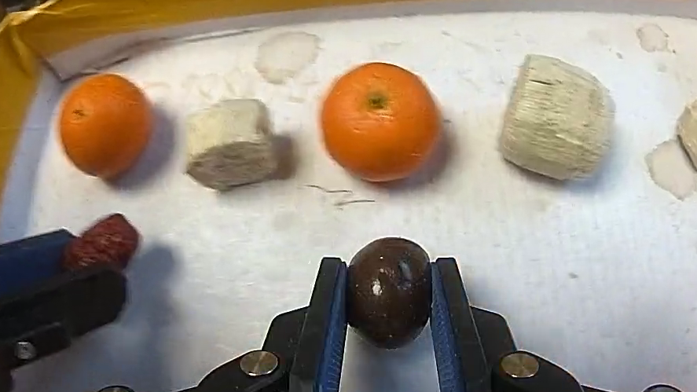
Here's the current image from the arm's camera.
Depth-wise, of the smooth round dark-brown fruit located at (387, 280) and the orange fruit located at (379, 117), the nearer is the smooth round dark-brown fruit.
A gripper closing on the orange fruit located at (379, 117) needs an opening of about 3 centimetres.
